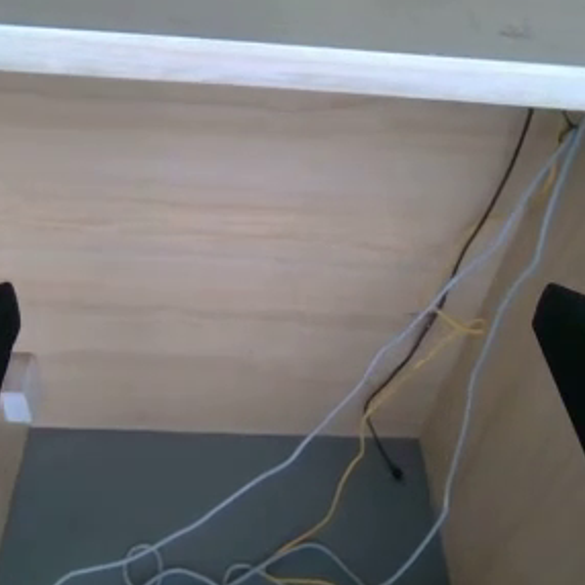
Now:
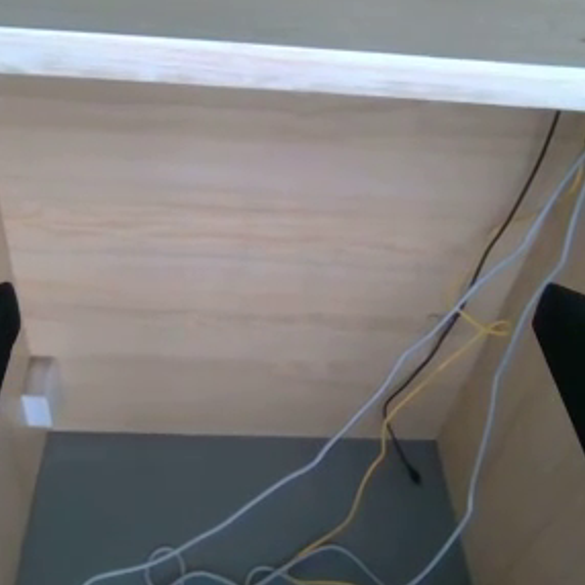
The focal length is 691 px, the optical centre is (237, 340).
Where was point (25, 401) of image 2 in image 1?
[4, 398]
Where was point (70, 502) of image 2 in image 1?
[49, 498]
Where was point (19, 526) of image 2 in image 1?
out of view
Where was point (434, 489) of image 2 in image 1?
[415, 488]
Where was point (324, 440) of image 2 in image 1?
[301, 437]
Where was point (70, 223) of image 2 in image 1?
[45, 219]
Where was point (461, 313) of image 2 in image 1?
[438, 312]
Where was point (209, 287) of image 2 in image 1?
[186, 284]
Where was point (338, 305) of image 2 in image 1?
[316, 303]
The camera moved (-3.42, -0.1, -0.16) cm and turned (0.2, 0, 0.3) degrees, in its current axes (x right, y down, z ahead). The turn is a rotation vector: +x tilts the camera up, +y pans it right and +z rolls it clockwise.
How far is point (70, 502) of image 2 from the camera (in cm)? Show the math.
Same point in image 1: (49, 498)
Lens distortion: small
With the camera's turn undone = (49, 498) rotated by (-0.2, 0, -0.3) degrees = (50, 502)
Disparity in x = 50 - 70 = -20 px
Pixels from centre = 50 - 237 = -187 px
Depth = (focal length · move right - pixels from centre · move ahead) / disparity = (691 · (-3.42) - (-187) · (-0.16)) / (-20) = (-2363.22 - 29.92) / (-20) = -2393.14 / (-20) = 119.7 cm
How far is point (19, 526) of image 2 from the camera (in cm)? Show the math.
Same point in image 1: out of view, so can't triangulate
Depth ≈ 110.6 cm
